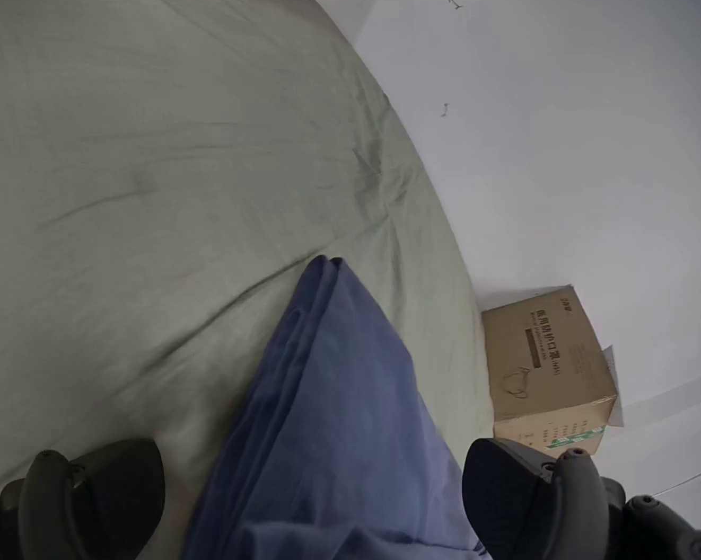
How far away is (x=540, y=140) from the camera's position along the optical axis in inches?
35.45

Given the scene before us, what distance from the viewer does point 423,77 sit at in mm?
872

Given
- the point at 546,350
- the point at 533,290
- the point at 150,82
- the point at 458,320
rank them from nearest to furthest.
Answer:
the point at 150,82 < the point at 458,320 < the point at 546,350 < the point at 533,290

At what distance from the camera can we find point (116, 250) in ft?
0.256

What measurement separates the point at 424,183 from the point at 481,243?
0.521 meters

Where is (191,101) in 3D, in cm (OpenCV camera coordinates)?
(-7.9, -9.6, 12.6)

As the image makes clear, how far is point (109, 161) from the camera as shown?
0.081 metres

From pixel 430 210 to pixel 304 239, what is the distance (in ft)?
2.047

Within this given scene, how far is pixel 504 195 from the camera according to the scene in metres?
1.062

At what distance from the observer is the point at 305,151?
0.731ft

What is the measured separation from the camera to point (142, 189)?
0.092m

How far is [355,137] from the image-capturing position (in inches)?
14.01

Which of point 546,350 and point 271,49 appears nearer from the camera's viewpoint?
point 271,49

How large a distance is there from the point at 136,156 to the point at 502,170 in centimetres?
118.2

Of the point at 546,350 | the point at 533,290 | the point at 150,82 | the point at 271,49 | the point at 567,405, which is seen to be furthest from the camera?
the point at 533,290

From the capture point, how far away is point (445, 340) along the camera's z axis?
446 millimetres

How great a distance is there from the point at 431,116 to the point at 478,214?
416 millimetres

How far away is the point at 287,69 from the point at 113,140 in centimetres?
23.0

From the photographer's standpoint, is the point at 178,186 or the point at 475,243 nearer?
the point at 178,186

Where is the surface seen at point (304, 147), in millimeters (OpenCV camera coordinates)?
(-34, -106, 223)

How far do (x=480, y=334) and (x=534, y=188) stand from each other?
59.9 cm

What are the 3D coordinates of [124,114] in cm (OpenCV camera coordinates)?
(-9.0, -7.2, 8.9)

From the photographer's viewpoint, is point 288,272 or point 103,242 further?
point 288,272
